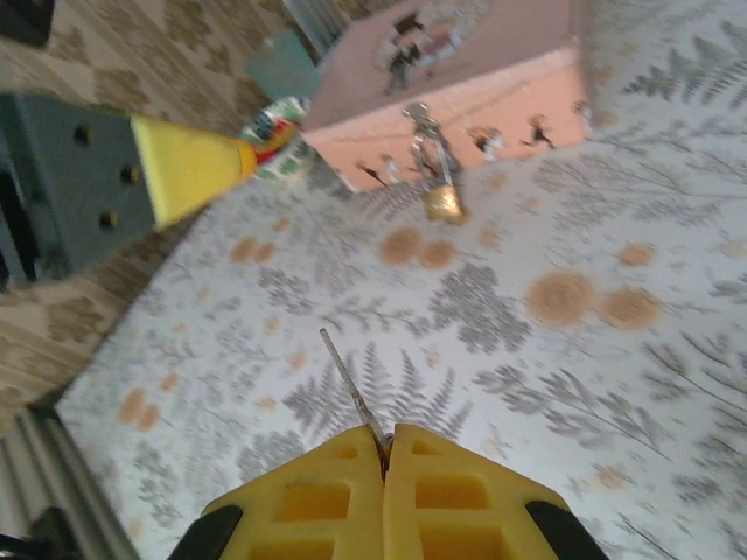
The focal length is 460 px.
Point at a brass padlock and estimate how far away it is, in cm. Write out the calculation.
Position in the image: (441, 198)
Endpoints: (423, 104), (449, 220)
Apparent span = √((449 − 423)² + (220 − 104)²) = 119 px
Physical span ≈ 9.6 cm
Distance from the camera = focal length × physical span / apparent span = 460 × 9.6 / 119 = 37.1 cm
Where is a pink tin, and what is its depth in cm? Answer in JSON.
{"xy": [491, 64], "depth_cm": 32.5}
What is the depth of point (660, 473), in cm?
22.0
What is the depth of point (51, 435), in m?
0.525
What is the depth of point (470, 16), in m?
0.378
